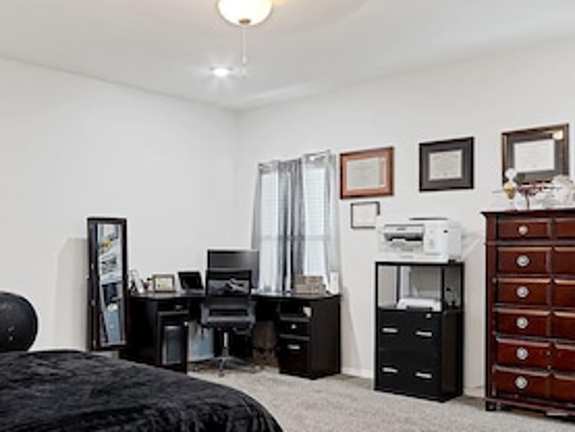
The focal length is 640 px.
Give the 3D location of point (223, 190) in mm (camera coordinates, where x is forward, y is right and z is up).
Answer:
(7208, -747, 282)

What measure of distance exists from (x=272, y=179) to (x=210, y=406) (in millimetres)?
4818

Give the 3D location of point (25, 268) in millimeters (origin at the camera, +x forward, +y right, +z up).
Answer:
(5285, -2255, -456)

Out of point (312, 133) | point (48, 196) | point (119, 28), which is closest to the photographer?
point (119, 28)

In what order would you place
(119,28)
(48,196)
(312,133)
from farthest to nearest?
(312,133) > (48,196) > (119,28)

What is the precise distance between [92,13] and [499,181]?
11.2ft

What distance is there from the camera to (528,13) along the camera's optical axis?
4590 millimetres

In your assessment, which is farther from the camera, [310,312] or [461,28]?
[310,312]

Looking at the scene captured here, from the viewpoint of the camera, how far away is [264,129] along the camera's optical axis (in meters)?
7.15

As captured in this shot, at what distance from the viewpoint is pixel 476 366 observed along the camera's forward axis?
543 centimetres

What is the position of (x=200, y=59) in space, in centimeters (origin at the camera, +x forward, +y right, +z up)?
(544, -75, 131)

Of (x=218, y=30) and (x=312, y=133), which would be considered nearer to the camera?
(x=218, y=30)

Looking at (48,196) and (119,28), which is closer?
(119,28)

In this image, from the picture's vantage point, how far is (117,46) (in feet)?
16.6

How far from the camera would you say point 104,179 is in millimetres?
5956

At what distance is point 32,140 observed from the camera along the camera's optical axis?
5.43 meters

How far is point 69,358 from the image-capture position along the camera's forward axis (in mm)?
3034

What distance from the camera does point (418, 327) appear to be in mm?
5278

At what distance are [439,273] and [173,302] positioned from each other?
2.40 meters

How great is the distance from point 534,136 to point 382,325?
1.91m

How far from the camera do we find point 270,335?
6608 millimetres

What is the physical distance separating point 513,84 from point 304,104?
2.16 meters

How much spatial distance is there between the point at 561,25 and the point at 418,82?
137cm
